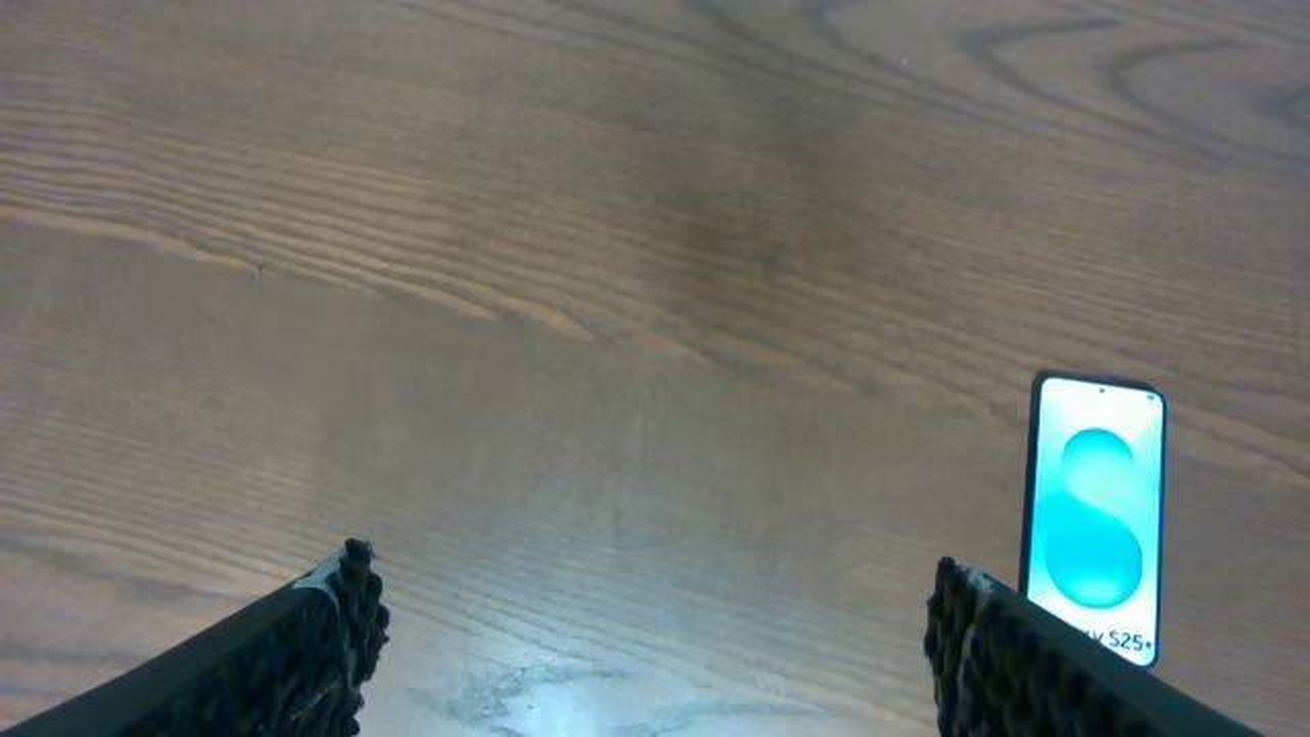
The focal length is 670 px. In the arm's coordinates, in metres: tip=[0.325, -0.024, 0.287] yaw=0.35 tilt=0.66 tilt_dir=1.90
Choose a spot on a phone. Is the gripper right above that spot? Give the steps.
Phone: pixel (1094, 498)
Where the gripper would land: (649, 529)
Offset right in the image ≈ 0.253 m
Offset up in the image ≈ 0.020 m
Image right, in the arm's axes = (cos(yaw), sin(yaw)) = (cos(0.35), sin(0.35)) = (0.939, 0.343)
Image up, in the arm's axes = (-sin(yaw), cos(yaw)) = (-0.343, 0.939)
Move = offset right * image right + offset up * image up = 0.253 * (0.939, 0.343) + 0.020 * (-0.343, 0.939) = (0.231, 0.106) m
Goal = tip + move = (0.325, -0.024) + (0.231, 0.106) = (0.556, 0.082) m
Distance to move = sqrt(0.231^2 + 0.106^2) = 0.254 m
Lined up (within 0.02 m)? 0.254 >= 0.02, so no
